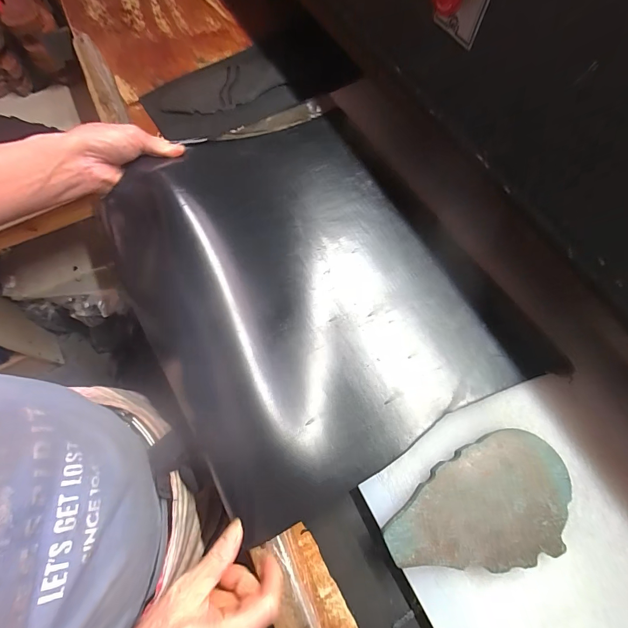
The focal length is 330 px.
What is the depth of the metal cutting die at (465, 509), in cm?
31.5
